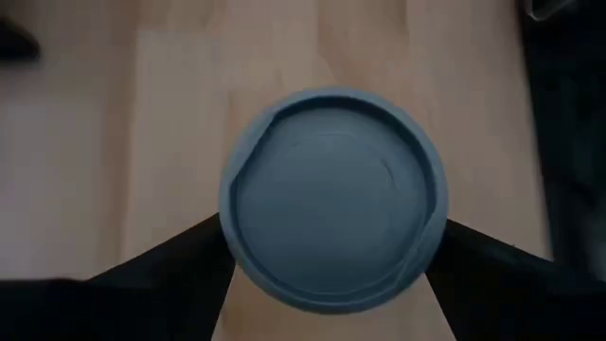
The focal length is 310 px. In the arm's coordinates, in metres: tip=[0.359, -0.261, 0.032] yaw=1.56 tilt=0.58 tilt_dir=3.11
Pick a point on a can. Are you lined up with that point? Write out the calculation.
Can: pixel (330, 193)
Spot straight below the gripper: (333, 227)
Offset right in the image ≈ -0.003 m
Offset up in the image ≈ 0.007 m
Image right, in the arm's axes = (cos(yaw), sin(yaw)) = (cos(1.56), sin(1.56)) = (0.011, 1.000)
Image up, in the arm's axes = (-sin(yaw), cos(yaw)) = (-1.000, 0.011)
Move = offset right × image right + offset up × image up = -0.003 × (0.011, 1.000) + 0.007 × (-1.000, 0.011) = (-0.007, -0.003) m
New position = tip + move = (0.359, -0.261) + (-0.007, -0.003) = (0.352, -0.264) m
Length of the move = √((-0.007)² + (-0.003)²) = 0.008 m
Lined up (within 0.02 m)? 0.008 < 0.02, so yes
